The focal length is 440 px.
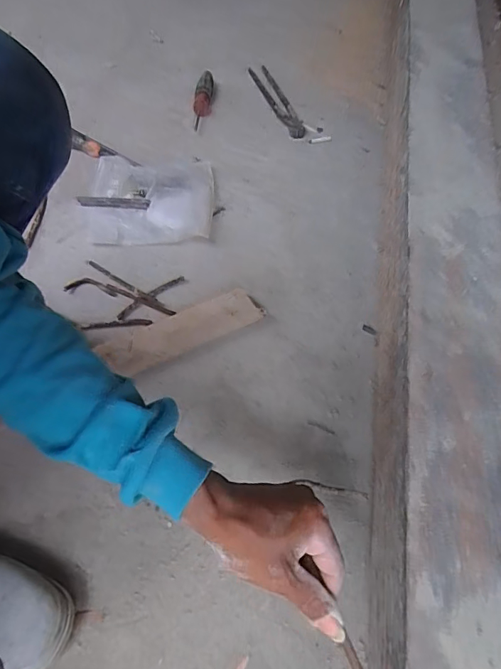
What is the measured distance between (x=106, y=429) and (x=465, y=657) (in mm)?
315

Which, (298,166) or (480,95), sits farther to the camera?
(298,166)

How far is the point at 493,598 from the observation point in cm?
35.5

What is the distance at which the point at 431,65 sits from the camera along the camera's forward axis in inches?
26.32

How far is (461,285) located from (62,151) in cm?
41.8

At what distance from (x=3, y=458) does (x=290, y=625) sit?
1.230 ft

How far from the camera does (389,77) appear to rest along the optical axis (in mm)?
844

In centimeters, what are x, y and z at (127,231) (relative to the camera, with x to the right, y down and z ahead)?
(-19.3, -16.3, 68.2)

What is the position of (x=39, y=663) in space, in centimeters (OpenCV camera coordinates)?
(-19.3, 30.0, 40.3)

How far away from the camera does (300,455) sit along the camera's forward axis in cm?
54.9

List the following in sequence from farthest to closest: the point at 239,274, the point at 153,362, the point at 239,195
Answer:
the point at 239,195
the point at 239,274
the point at 153,362

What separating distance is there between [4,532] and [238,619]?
274mm

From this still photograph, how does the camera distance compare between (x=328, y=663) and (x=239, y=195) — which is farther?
(x=239, y=195)

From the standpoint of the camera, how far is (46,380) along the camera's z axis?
30.5cm

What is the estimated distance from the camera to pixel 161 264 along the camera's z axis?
66.3 centimetres

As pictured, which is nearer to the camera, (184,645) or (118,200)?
(184,645)

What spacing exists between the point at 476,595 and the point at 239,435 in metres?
0.289

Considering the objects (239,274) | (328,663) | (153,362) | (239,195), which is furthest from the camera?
(239,195)

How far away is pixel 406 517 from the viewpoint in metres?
0.385

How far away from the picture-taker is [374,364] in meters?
0.598

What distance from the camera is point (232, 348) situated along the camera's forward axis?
1.968ft

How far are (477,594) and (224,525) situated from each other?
217 millimetres

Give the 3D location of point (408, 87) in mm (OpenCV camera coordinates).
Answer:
(240, -377, 665)
